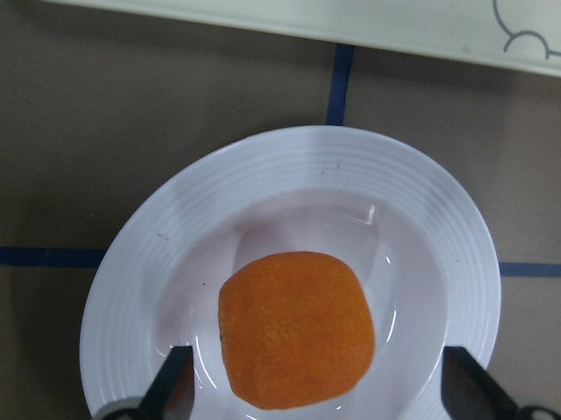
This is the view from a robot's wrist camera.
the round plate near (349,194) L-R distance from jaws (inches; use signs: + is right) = 1
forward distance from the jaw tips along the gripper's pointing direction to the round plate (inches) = 3
